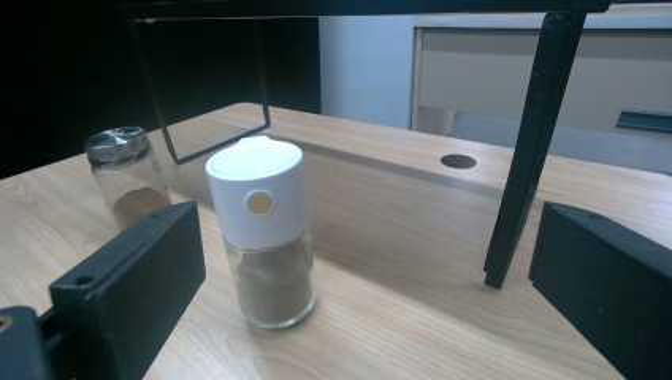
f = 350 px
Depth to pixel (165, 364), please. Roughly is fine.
29 cm.
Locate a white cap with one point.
(262, 238)
